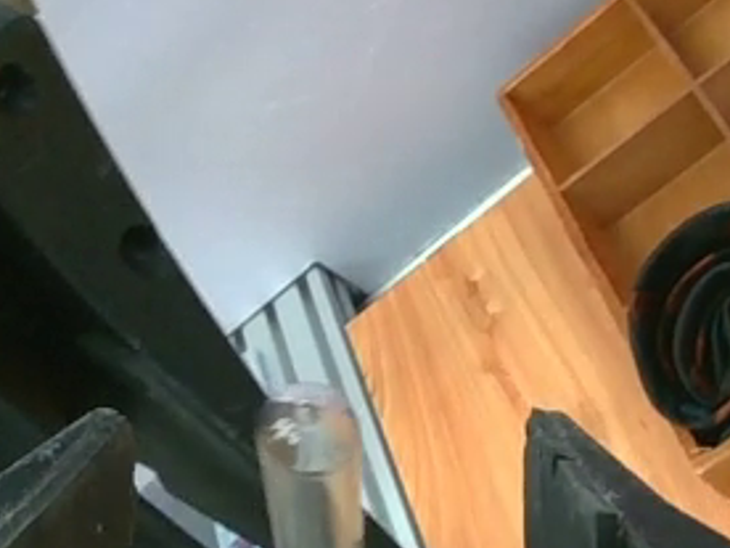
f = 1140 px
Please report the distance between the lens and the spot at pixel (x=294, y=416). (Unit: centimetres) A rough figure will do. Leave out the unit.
18
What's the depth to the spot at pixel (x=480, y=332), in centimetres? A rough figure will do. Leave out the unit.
64
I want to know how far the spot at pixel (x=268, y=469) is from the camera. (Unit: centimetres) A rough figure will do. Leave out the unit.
18
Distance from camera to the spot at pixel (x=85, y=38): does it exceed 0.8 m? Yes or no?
No
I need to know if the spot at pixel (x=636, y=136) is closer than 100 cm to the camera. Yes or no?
Yes
